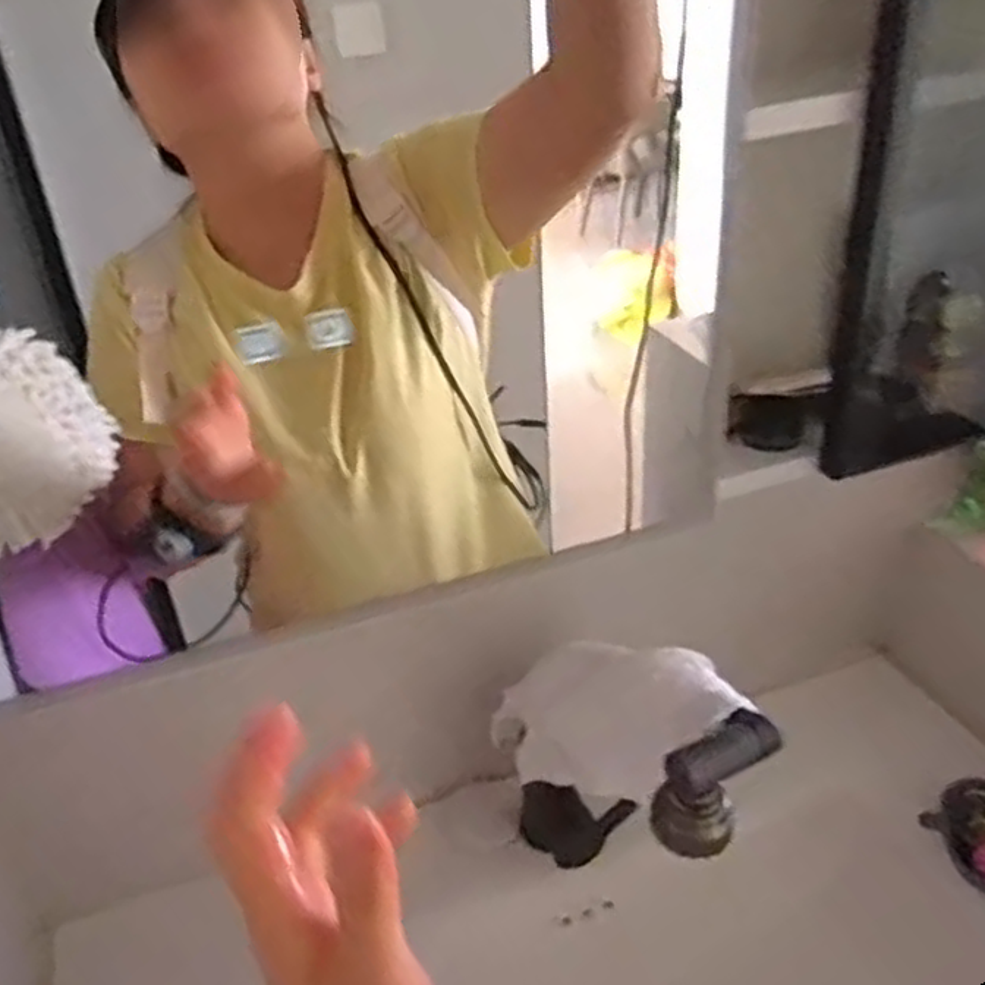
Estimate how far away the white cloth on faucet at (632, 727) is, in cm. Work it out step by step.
Edges: (494, 712), (758, 712)
True span: about 18.5 cm
Span in pixels = 758 - 494 = 264 px
Focal length: about 950 px
Depth = focal length * true span / span in pixels = 950 * 18.5 / 264 = 66.6 cm
